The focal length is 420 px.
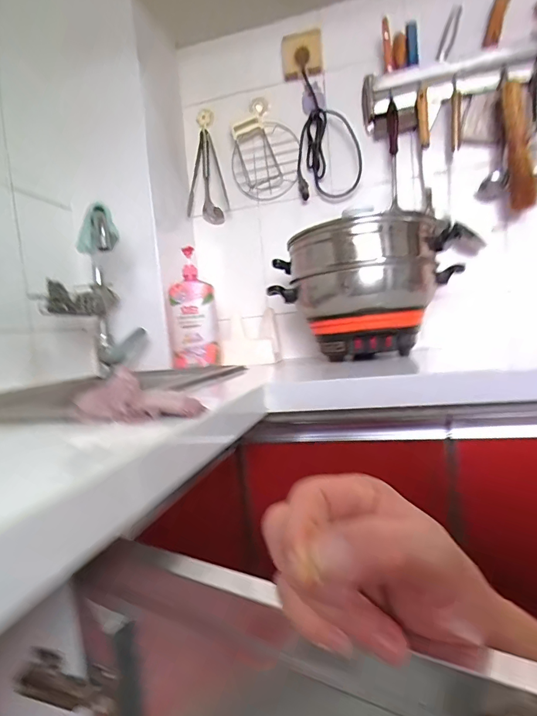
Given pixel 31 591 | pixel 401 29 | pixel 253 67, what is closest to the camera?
pixel 31 591

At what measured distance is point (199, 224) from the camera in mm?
1114

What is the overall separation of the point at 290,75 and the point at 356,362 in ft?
2.259

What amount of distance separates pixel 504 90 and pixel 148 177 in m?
0.758

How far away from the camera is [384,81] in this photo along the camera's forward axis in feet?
2.959

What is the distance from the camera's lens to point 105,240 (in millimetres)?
782

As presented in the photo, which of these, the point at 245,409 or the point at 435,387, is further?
the point at 245,409

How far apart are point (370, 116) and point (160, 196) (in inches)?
20.39

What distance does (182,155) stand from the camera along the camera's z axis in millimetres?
1096

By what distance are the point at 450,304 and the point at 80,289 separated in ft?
2.829

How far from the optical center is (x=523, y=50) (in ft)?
2.809

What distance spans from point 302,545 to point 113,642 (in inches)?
9.51

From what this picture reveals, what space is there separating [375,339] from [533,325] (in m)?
0.532

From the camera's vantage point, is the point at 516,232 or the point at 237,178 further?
the point at 237,178

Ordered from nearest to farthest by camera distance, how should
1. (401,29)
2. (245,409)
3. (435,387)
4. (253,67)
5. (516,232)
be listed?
(435,387)
(245,409)
(401,29)
(516,232)
(253,67)

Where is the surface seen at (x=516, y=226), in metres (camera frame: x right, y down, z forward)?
(0.550, -0.290, 0.945)

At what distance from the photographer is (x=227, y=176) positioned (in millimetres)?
1073

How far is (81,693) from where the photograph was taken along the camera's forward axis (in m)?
0.334

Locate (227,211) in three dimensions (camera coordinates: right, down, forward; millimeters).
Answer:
(-106, -374, 1086)

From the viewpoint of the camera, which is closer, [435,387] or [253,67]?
[435,387]

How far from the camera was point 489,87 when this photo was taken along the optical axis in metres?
0.906

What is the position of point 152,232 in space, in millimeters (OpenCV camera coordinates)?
(-278, -297, 1007)

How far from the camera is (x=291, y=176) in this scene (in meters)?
1.048
